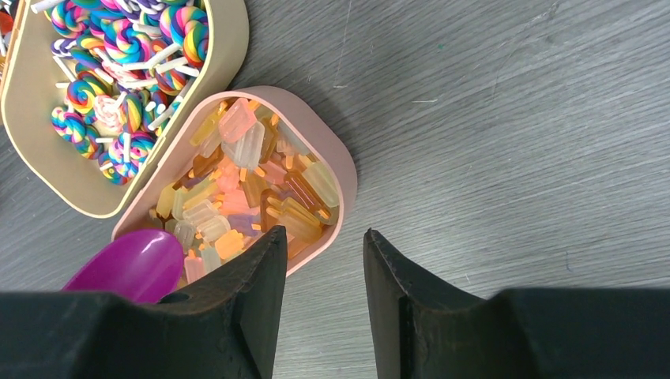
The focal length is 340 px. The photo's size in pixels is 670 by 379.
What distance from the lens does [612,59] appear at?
0.151 meters

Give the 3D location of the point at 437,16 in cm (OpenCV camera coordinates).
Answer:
(5.2, -8.6, 16.5)

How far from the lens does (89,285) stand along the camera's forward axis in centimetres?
20.9

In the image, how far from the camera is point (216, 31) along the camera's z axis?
158mm

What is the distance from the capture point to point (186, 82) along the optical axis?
183 mm

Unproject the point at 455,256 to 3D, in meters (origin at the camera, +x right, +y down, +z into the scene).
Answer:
(0.078, 0.039, 0.213)

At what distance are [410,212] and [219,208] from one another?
12.8 centimetres

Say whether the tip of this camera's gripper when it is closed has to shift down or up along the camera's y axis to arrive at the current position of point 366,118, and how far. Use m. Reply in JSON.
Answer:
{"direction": "up", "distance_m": 0.061}

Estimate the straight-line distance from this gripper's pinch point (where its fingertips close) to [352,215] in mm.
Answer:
76

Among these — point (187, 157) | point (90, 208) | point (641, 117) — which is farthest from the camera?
point (90, 208)

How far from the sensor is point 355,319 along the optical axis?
10.21 inches

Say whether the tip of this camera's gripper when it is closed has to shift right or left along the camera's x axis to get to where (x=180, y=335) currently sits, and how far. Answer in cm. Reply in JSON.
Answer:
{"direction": "left", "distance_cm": 1.8}

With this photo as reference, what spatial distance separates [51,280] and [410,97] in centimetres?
42.2

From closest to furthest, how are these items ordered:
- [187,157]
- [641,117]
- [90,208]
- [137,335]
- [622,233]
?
[137,335] < [641,117] < [622,233] < [187,157] < [90,208]

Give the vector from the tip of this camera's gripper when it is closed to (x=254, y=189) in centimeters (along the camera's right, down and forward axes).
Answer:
(-4.4, -2.0, 6.1)

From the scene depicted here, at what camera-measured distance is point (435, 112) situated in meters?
0.183

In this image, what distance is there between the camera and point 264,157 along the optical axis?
0.196 m

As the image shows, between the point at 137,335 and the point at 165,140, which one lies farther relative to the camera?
the point at 165,140

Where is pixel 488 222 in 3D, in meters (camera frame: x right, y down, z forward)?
(0.092, 0.017, 0.198)

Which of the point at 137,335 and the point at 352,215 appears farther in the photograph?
the point at 352,215

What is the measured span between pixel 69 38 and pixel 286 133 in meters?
0.148

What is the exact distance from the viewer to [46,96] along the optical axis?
23.7 centimetres

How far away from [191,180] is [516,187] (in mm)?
198

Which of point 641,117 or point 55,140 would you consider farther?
point 55,140

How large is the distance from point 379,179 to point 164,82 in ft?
0.450

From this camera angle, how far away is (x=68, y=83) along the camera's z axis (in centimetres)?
23.4

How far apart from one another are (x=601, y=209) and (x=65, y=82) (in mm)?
343
